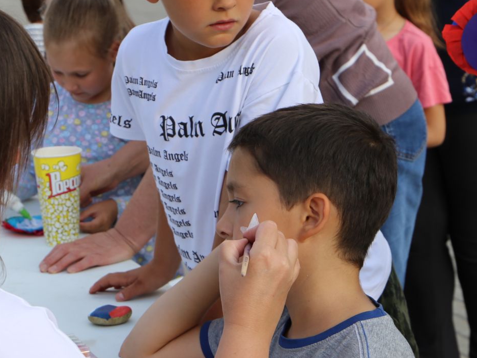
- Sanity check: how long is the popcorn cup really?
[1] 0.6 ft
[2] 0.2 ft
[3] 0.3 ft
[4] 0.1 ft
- 1
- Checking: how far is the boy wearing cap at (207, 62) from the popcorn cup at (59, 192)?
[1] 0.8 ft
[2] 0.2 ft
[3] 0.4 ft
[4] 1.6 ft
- 4
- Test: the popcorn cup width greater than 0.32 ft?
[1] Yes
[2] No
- 2
